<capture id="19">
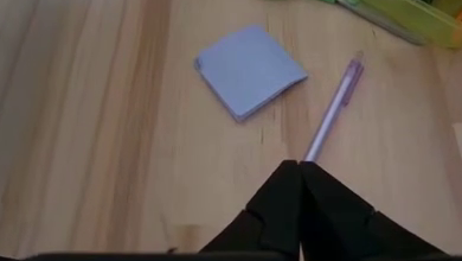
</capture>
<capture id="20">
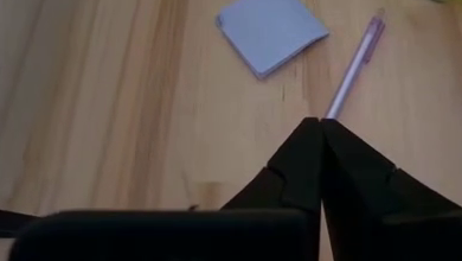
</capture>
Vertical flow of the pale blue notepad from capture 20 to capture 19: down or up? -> Down.
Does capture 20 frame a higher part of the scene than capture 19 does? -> No.
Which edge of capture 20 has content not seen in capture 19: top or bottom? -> Bottom.
